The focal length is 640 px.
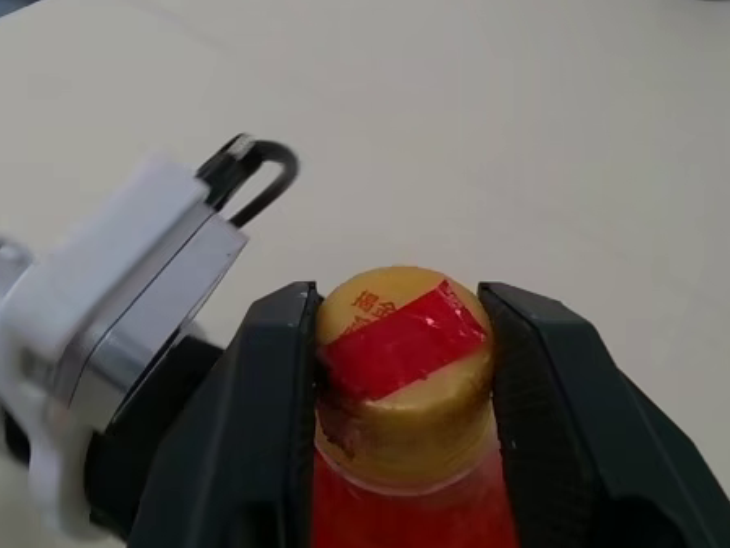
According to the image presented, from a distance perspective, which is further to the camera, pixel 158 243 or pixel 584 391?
pixel 158 243

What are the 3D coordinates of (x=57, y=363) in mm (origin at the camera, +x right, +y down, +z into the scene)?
(-57, 16, 116)

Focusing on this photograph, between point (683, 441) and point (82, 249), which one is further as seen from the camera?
point (82, 249)

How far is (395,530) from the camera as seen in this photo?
0.10 m

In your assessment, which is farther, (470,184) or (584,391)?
(470,184)

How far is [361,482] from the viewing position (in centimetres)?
9.6

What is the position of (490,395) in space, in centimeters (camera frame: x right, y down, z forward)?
(1.7, 1.7, 9.2)

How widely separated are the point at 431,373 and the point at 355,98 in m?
0.38

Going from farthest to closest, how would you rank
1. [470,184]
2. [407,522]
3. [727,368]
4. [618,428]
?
[470,184]
[727,368]
[407,522]
[618,428]

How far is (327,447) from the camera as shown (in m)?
0.10

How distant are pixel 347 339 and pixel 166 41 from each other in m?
0.49

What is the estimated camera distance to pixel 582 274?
33.3cm

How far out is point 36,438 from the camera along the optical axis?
0.15 metres

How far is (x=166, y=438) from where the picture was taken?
0.07m

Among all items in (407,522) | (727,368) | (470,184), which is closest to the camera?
(407,522)

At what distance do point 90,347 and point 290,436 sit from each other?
6.4 centimetres

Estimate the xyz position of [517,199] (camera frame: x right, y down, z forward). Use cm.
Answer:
(8.7, -4.3, 37.1)

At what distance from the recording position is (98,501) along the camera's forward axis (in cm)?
16.5

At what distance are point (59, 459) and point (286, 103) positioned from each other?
338 millimetres

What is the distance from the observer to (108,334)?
11.4 centimetres

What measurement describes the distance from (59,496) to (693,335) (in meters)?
0.27

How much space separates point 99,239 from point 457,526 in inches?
3.13

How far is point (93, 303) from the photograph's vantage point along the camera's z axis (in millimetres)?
112
